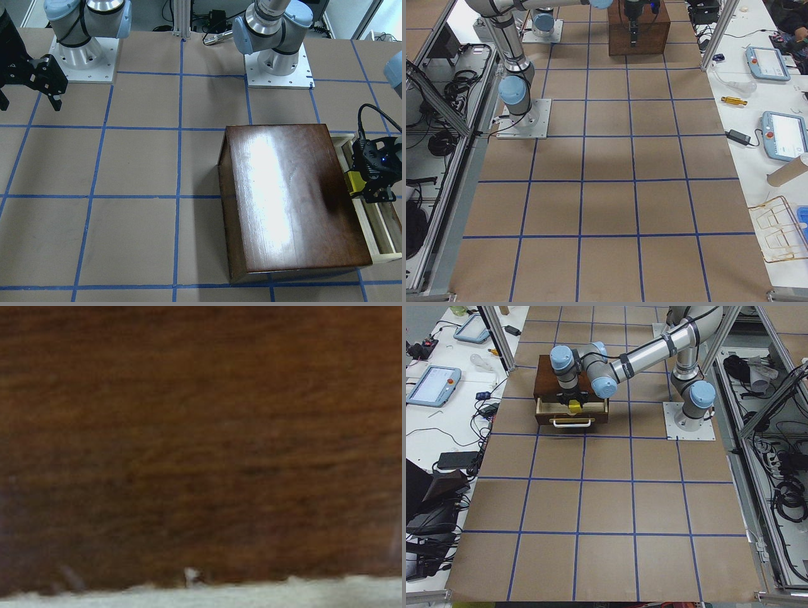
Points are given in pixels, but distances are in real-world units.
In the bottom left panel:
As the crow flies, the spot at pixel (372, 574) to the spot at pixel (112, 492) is 1.9 inches.
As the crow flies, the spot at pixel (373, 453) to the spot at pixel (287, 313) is 1.1 inches.
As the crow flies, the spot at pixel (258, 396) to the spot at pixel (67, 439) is 1.3 inches.
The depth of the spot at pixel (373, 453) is 4.1 inches.
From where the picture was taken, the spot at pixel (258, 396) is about 4.2 inches away.
